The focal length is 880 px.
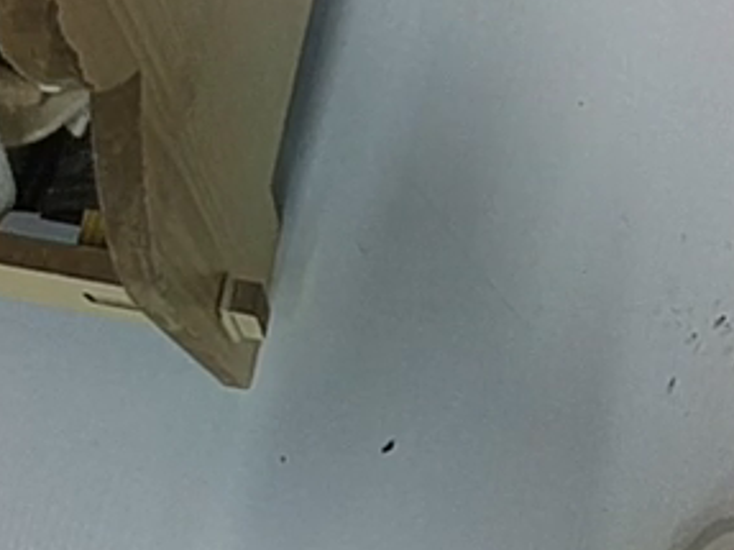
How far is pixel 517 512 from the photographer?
310 millimetres

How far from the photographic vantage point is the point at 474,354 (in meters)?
0.32

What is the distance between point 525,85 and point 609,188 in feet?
0.18

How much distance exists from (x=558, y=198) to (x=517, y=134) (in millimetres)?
31

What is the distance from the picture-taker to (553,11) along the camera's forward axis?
14.21 inches

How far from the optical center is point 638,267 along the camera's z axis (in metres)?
0.34

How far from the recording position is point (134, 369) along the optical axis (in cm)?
31.6

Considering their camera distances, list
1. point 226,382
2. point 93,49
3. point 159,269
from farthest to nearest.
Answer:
point 226,382 → point 159,269 → point 93,49

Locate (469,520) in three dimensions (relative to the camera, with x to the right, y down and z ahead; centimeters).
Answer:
(3.7, 8.9, 30.9)

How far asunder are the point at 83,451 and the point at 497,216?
180mm

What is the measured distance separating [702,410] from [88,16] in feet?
0.93

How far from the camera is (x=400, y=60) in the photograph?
0.35 meters

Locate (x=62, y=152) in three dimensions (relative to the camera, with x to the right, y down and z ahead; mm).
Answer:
(-93, -37, 257)

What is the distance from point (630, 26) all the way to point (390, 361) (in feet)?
0.59

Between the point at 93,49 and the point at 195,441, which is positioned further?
the point at 195,441

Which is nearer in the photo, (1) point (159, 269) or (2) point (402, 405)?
(1) point (159, 269)

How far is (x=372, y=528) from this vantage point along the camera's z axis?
307 mm

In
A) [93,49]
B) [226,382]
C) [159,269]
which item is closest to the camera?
[93,49]

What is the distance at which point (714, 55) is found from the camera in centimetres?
36.0

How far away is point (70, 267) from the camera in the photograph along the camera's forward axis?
0.23 metres

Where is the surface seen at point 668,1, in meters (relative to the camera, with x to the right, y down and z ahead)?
(0.135, -0.123, 0.366)

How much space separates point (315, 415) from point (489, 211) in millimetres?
103
